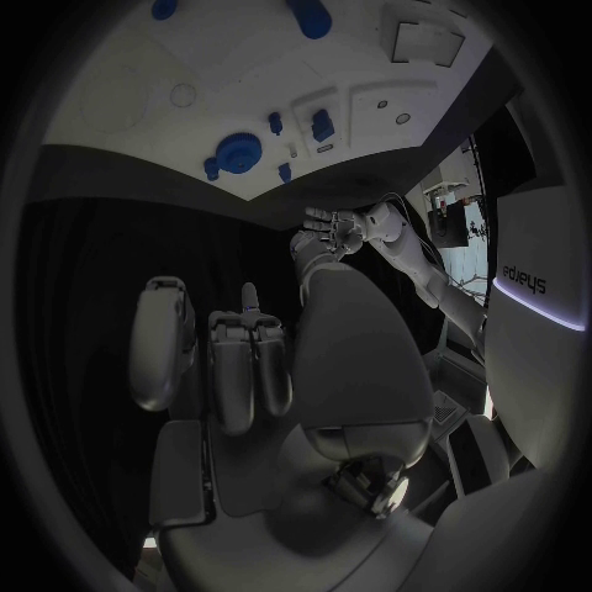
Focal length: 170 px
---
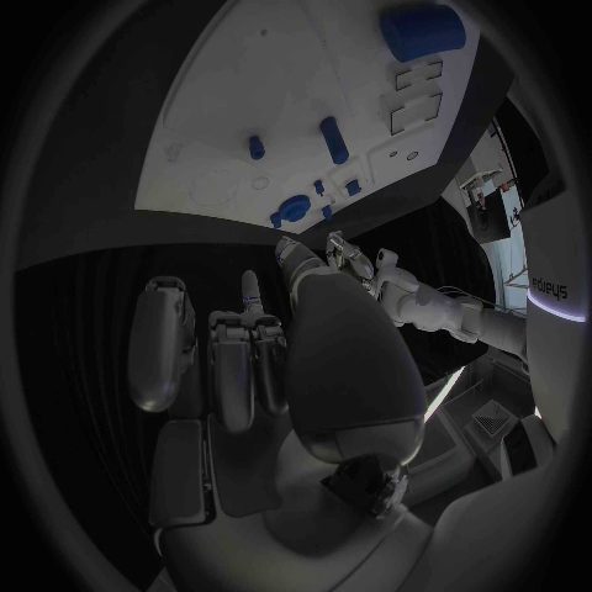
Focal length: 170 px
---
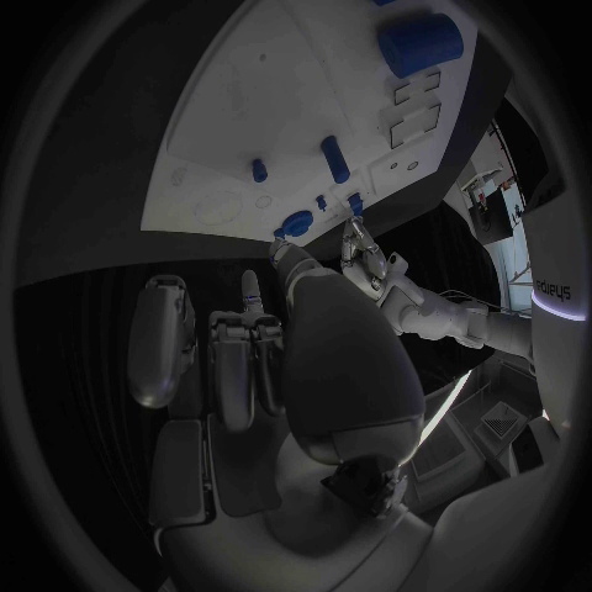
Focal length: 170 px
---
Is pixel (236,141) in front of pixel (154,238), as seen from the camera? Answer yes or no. Yes.
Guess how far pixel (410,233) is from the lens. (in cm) 103 centimeters.
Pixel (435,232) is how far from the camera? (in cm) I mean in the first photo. 122 centimeters.
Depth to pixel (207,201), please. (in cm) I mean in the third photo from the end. 30 centimeters.
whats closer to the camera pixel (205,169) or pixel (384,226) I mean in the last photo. Pixel (205,169).
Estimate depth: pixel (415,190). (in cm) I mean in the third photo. 33 centimeters.
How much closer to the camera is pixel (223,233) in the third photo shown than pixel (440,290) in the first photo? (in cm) 17 centimeters.
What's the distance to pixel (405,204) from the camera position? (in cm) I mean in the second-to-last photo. 48 centimeters.
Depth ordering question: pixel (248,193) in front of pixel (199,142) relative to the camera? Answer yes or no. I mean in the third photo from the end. No.
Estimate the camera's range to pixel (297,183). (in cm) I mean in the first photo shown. 34 centimeters.
